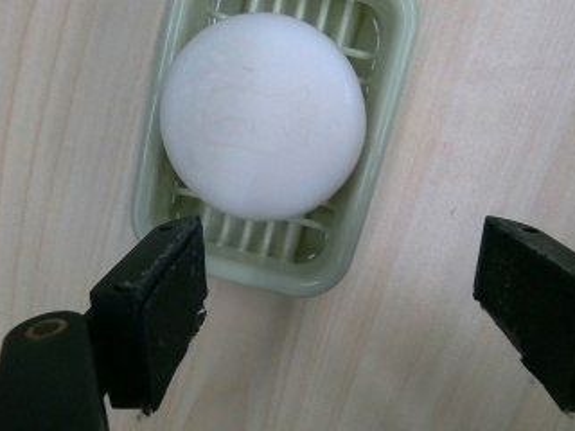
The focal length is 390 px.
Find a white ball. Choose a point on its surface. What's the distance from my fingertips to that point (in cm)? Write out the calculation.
Where the fingertips would meet: pixel (342, 238), depth ≈ 11.2 cm
White ball: pixel (263, 110), depth ≈ 11.6 cm
Ahead = object depth − fingertip depth = 11.6 − 11.2 = 0.4 cm
Right of the fingertips ≈ -2.3 cm
Down from the fingertips ≈ -3.8 cm
Distance = √(ahead² + right² + down²) = √(0.4² + (-2.3)² + (-3.8)²) = 4.5 cm
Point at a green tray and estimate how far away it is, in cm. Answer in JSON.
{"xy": [284, 255], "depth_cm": 16.1}
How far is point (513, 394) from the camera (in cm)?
18.8
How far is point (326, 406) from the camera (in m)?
0.191
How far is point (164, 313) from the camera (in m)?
0.073
